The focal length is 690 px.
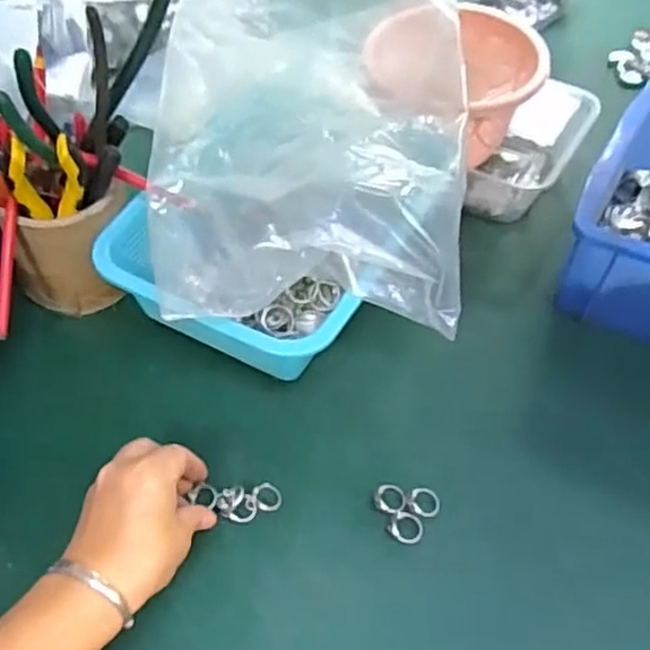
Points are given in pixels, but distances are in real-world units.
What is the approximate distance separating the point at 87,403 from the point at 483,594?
1.024ft

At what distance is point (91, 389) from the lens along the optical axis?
1.691 feet

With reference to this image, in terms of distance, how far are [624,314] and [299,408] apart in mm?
255

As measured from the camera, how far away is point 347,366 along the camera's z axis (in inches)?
20.53

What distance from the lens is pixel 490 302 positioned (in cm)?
58.5

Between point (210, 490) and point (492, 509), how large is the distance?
0.620 feet

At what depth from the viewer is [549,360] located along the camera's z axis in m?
0.54

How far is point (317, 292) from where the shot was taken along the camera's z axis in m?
0.56

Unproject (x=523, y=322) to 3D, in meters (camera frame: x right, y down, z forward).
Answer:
(0.152, 0.005, 0.572)

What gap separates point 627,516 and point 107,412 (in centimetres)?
36.9

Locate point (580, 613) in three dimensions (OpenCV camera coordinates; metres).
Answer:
(0.160, 0.184, 0.428)

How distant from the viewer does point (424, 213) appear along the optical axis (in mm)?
461

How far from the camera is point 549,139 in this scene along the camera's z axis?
72.8 cm

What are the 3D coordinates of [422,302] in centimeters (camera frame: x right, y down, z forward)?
(6.2, -1.0, 47.9)

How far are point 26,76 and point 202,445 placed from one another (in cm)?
25.2

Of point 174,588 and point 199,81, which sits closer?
point 174,588

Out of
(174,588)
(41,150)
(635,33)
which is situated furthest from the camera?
(635,33)

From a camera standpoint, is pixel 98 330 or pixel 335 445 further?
pixel 98 330

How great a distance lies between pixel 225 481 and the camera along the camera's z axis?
1.513 feet

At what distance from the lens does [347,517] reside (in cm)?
45.0

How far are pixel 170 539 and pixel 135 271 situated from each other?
0.21m

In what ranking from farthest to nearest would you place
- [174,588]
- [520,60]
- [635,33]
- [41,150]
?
[635,33] > [520,60] > [41,150] > [174,588]
